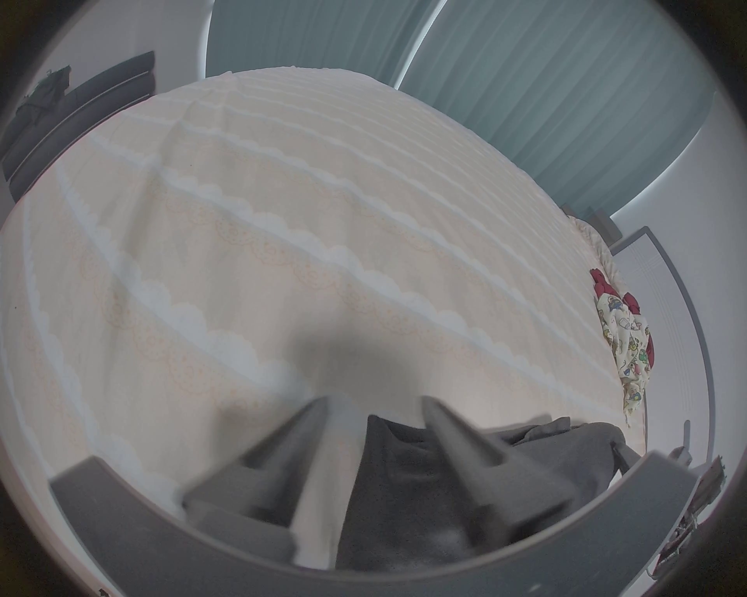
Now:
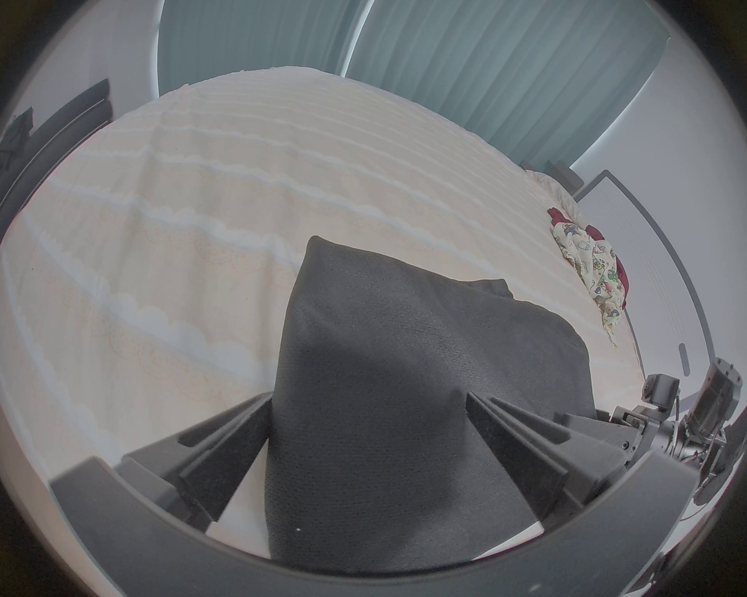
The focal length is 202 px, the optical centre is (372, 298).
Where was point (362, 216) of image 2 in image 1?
[443, 333]
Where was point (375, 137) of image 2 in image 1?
[446, 181]
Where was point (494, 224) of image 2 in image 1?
[557, 313]
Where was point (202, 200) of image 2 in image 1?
[216, 285]
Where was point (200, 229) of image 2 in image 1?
[215, 352]
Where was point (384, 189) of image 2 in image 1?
[465, 277]
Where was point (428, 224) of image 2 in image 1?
[506, 334]
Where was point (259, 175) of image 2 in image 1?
[306, 243]
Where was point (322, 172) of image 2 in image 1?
[394, 245]
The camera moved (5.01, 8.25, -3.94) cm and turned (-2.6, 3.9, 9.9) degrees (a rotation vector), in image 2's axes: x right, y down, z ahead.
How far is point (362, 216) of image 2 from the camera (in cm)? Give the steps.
Match in image 1: (443, 333)
Lens distortion: small
Corrected for the turn = (443, 333) rotated by (2.6, -3.9, -9.9) degrees = (432, 312)
Shift in y = 312 − 216 = 96 px
Pixels from centre = 312 − 298 = 14 px
Depth = (focal length × move down − pixels from centre × move ahead) ÷ shift = (202 × 8.25 − 14 × (-3.94)) ÷ 96 = (1666.5 − (-55.16)) ÷ 96 = 1721.66 ÷ 96 = 17.9 cm
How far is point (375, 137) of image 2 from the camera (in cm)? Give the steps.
Match in image 1: (446, 181)
Lens distortion: too large to triangulate
Estimated depth ≈ 28.2 cm
